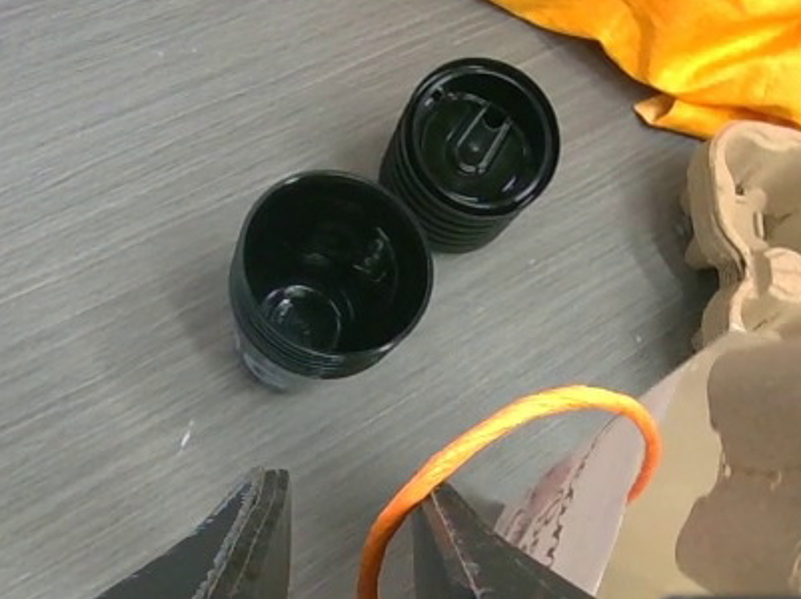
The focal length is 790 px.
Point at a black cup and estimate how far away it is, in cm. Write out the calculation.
Pixel: (472, 156)
Endpoints: (414, 96), (524, 206)
Apparent size = √((524 − 414)² + (206 − 96)²) = 156 px
Physical size ≈ 8.5 cm
Distance from the camera = focal length × physical size ÷ apparent size = 790 × 8.5 ÷ 156 = 43.0 cm
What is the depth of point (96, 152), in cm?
45.9
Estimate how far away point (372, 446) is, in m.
0.47
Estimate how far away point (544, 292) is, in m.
0.52
